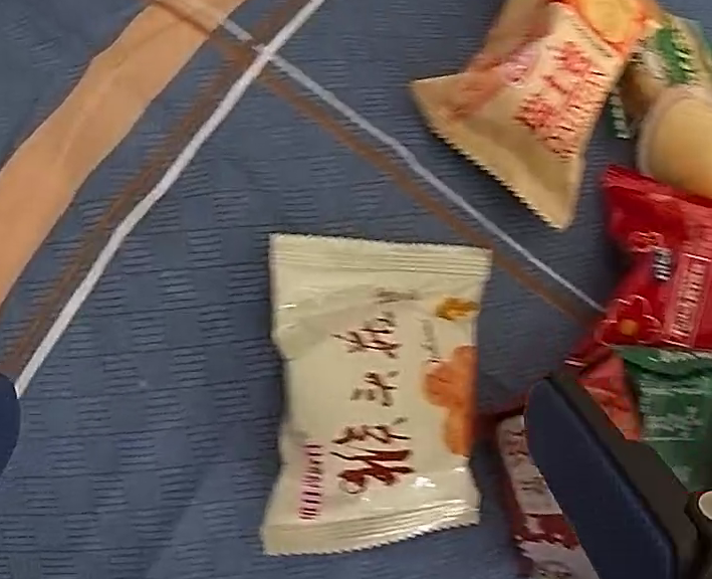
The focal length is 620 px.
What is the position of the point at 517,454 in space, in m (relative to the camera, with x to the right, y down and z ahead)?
(0.049, 0.050, 0.176)

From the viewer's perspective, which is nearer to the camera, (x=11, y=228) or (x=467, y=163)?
(x=11, y=228)

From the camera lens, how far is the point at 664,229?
188mm

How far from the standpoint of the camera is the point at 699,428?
16.0 cm

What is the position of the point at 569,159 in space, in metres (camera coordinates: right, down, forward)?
(0.070, -0.040, 0.190)

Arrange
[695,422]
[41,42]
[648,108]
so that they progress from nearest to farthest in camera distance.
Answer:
[695,422] < [41,42] < [648,108]

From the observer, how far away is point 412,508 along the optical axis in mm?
169

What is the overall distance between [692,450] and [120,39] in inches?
9.03

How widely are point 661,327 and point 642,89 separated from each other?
0.10 meters

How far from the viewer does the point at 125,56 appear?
0.616 ft

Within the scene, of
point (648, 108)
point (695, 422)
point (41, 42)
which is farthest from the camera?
point (648, 108)

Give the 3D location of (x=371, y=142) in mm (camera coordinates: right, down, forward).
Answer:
(5, -49, 202)

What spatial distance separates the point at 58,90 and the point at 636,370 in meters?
0.20

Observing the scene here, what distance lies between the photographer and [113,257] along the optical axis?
0.576 ft

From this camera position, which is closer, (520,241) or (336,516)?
(336,516)

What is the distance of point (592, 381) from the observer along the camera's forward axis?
16.0 cm

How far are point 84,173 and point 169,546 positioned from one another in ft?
0.39

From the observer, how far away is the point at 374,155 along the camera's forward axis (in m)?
0.20

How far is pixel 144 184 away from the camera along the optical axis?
7.16 inches

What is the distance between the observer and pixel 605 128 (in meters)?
0.22

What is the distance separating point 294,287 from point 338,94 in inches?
2.86

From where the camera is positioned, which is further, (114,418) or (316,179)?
(316,179)

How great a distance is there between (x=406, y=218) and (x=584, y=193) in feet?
0.24
